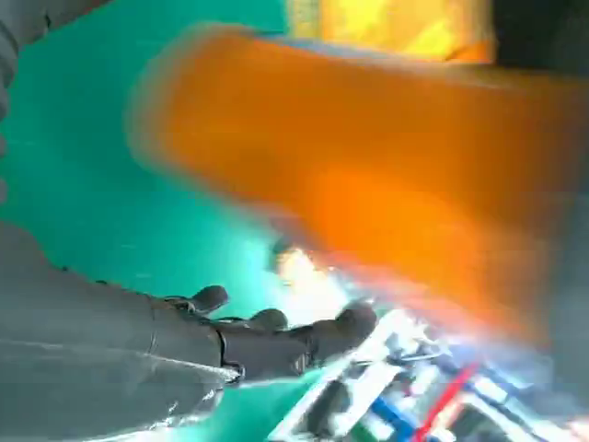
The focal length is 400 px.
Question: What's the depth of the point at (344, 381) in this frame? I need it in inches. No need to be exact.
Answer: About 34 inches.

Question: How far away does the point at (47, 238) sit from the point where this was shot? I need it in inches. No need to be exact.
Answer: About 10 inches.

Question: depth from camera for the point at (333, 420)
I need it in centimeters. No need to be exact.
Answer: About 81 centimeters.

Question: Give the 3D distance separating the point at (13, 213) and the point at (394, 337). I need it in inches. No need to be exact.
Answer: About 32 inches.

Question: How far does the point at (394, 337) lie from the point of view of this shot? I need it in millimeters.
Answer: About 893 millimeters.

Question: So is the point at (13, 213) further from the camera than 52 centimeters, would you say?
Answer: No.

